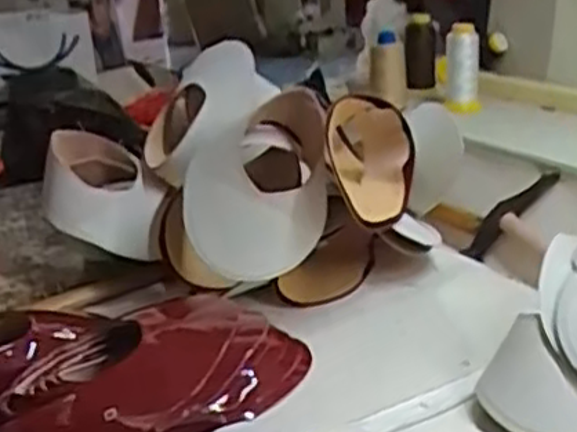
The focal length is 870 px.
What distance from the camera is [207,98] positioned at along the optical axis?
102.6 cm

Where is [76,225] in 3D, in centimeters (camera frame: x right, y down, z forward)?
(-24.5, 1.1, 101.5)

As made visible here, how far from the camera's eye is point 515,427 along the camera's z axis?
0.645 meters

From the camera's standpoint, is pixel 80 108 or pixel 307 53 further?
pixel 307 53

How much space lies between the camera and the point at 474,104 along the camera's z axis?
4.389 ft

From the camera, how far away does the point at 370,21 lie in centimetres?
153.0

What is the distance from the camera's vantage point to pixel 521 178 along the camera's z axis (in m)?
1.037

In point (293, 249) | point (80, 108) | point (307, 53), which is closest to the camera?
point (293, 249)

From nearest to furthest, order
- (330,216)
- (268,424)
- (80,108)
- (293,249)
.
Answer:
(268,424), (293,249), (330,216), (80,108)

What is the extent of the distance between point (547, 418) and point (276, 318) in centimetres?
32.0

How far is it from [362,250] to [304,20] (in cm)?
134.6

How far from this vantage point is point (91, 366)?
27.23 inches

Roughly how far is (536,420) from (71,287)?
52.6 cm

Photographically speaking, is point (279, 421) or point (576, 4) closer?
point (279, 421)

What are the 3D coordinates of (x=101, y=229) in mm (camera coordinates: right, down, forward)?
(-217, 16, 1020)

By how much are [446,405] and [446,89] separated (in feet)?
2.500

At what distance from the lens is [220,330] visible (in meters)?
0.711

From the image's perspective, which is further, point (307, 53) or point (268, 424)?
point (307, 53)

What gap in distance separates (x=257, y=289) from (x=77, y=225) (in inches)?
10.36

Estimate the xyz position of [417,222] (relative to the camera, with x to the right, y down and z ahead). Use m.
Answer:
(0.145, 0.008, 0.974)

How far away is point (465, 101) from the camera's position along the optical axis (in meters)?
1.335

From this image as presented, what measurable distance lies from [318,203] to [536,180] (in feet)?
1.049

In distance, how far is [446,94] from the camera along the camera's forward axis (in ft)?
4.474
